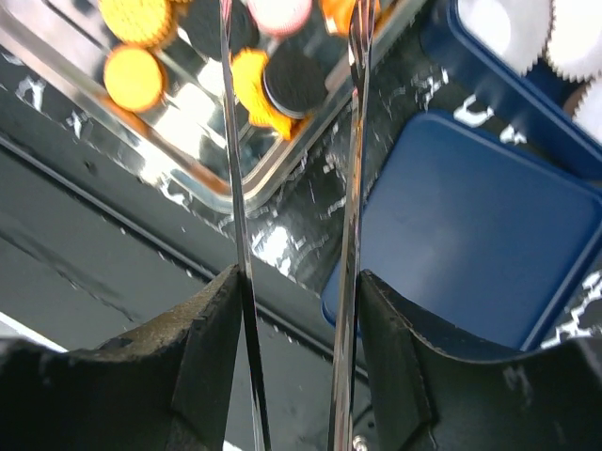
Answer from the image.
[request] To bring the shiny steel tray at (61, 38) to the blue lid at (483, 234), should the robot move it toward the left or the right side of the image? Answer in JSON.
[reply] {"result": "right"}
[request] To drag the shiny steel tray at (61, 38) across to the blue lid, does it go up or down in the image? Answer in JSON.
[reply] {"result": "down"}
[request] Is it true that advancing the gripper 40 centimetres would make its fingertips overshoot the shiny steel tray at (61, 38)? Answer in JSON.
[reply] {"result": true}
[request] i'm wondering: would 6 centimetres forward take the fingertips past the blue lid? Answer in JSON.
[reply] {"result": false}
